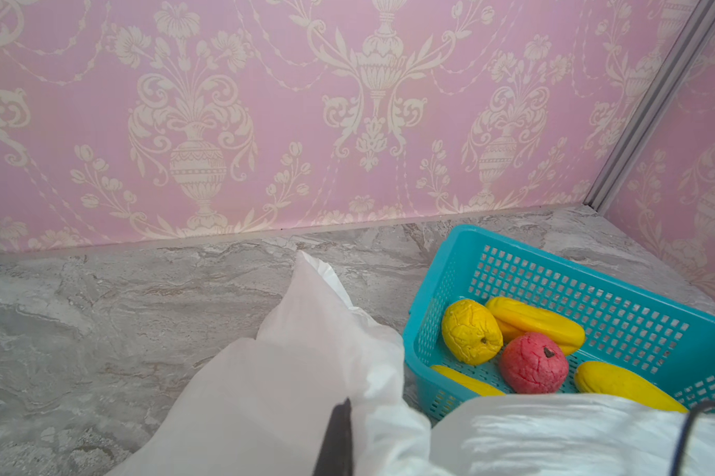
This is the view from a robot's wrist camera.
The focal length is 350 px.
Is the yellow round fruit at pixel x=469, y=329 sitting left or right of the yellow oblong fruit at pixel x=598, y=377 in the photo?
Answer: Left
Is the yellow round fruit at pixel x=469, y=329 too wide for the jaws at an opening of 40 mm?
Answer: Yes
Tell me which way the red fruit at pixel x=532, y=362 should move sideways to be centred in the frame.
Answer: Left
